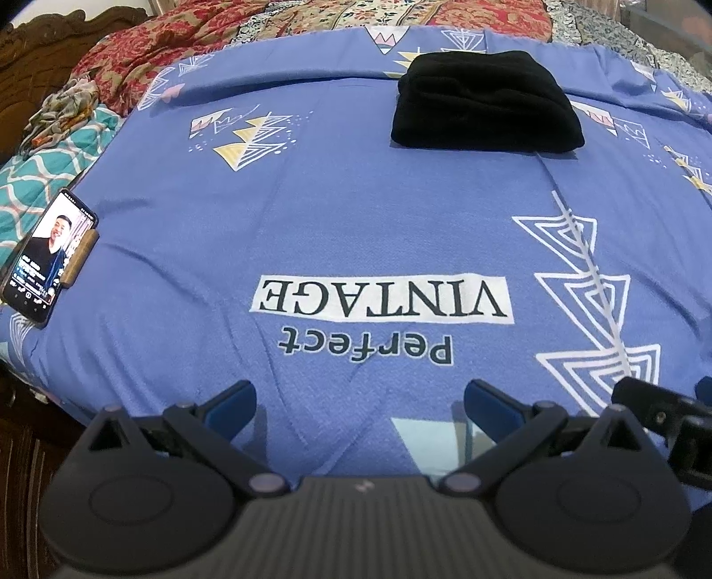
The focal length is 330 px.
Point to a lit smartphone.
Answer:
[46, 258]

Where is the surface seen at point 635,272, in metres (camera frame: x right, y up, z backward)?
(0.207, 0.027, -0.190)

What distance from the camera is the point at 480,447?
0.150 meters

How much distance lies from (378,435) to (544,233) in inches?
7.54

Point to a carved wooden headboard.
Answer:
(40, 49)

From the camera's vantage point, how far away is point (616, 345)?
165 mm

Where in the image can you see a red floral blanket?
(147, 54)

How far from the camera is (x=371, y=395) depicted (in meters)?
0.171

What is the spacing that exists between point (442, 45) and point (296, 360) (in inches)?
22.37

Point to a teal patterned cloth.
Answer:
(40, 178)

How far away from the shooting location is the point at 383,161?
0.966 ft

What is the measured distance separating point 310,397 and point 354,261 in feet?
0.330

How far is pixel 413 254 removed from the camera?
0.227m

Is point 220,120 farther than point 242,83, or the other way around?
point 242,83

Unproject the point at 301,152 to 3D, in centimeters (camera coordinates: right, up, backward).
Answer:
(-6.6, 16.2, -31.7)

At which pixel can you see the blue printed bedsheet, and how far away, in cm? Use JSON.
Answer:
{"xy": [356, 214], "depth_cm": 25.6}

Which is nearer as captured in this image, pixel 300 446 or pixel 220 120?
pixel 300 446

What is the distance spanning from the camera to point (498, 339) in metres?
0.183

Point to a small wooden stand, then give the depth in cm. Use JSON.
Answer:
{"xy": [82, 258], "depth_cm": 28.3}

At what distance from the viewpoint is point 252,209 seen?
0.892 ft

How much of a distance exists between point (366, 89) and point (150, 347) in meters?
0.436

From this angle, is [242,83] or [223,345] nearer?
[223,345]

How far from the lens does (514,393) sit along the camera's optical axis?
16.3cm
